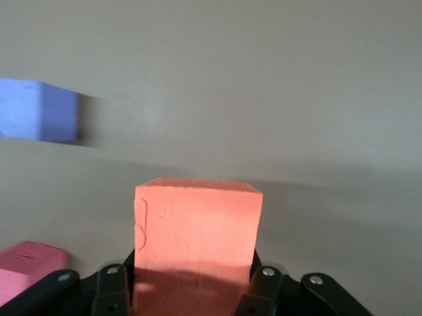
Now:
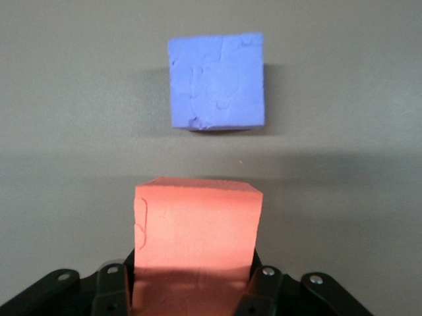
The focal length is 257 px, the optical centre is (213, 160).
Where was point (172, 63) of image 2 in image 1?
out of view
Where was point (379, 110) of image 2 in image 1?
[158, 137]
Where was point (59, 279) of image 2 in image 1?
on the gripper
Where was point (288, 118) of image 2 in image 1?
[97, 134]
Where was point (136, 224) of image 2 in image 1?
moved
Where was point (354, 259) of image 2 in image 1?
hidden
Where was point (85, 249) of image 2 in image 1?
out of view
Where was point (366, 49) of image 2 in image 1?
[152, 92]
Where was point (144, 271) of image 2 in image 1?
moved
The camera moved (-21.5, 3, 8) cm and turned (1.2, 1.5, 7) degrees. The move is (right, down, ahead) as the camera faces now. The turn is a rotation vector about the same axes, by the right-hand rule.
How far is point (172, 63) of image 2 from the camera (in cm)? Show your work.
In image 1: out of view, so can't triangulate
Estimated depth ~ 16.7 cm
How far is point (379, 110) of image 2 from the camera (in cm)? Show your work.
In image 1: (158, 137)
Lens distortion: small
Corrected for the turn = (158, 137) rotated by (-1.2, -1.5, -7) degrees = (149, 150)
Parallax in x = 149 - 379 = -230 px
Pixels from centre = 149 - 213 = -64 px
Depth = (focal length * move right - pixels from centre * move ahead) / parallax = (257 * (-21.5) - (-64) * 8) / (-230) = (-5525.5 - (-512)) / (-230) = -5013.5 / (-230) = 21.8 cm
